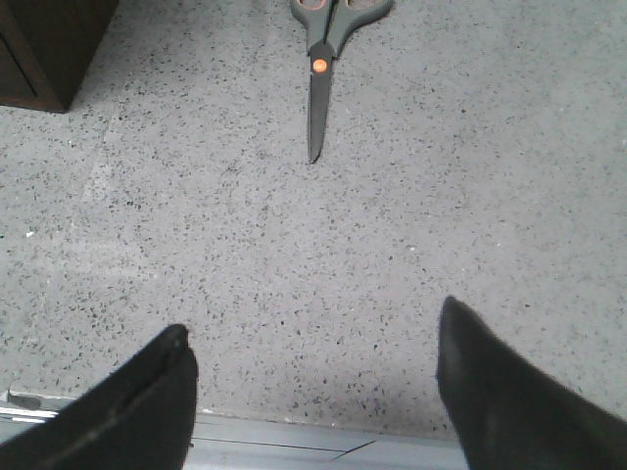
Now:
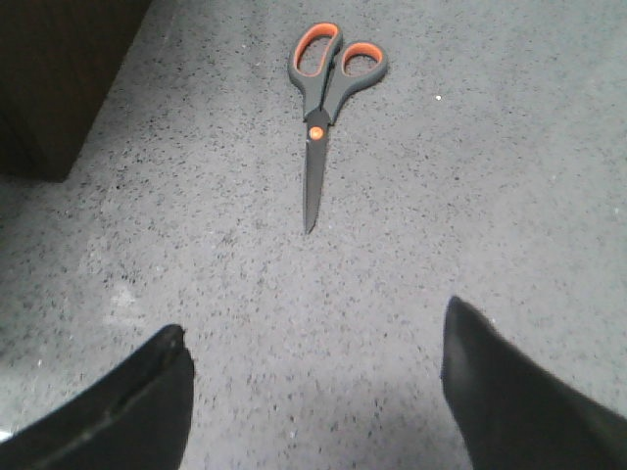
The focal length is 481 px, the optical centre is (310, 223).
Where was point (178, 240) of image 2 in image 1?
[182, 169]
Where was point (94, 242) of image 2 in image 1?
[98, 170]
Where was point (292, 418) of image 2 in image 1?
[298, 335]
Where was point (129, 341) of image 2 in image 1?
[136, 262]
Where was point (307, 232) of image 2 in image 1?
[311, 162]
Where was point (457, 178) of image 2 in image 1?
[463, 111]
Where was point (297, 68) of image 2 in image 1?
[300, 2]
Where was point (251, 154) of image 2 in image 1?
[254, 87]
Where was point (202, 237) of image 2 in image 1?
[206, 166]
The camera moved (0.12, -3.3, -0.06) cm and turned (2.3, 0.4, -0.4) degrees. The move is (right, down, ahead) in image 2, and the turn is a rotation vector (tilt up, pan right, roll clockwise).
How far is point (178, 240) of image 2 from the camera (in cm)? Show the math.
Same point in image 1: (182, 169)
Lens distortion: small
Corrected for the turn = (182, 169) rotated by (-2.3, -0.4, 0.4) degrees = (179, 187)
Shift in y = 187 - 240 = -53 px
Pixels from centre = 187 - 223 = -36 px
Depth = (focal length * move down - pixels from centre * move ahead) / shift = (481 * (-3.3) - (-36) * (-0.06)) / (-53) = (-1587.3 - 2.16) / (-53) = -1589.46 / (-53) = 30.0 cm
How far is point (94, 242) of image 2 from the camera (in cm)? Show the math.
Same point in image 1: (98, 170)
Lens distortion: small
Corrected for the turn = (98, 170) rotated by (-2.3, -0.4, 0.4) degrees = (95, 188)
Shift in y = 188 - 242 = -54 px
Pixels from centre = 188 - 223 = -35 px
Depth = (focal length * move down - pixels from centre * move ahead) / shift = (481 * (-3.3) - (-35) * (-0.06)) / (-54) = (-1587.3 - 2.1) / (-54) = -1589.4 / (-54) = 29.4 cm
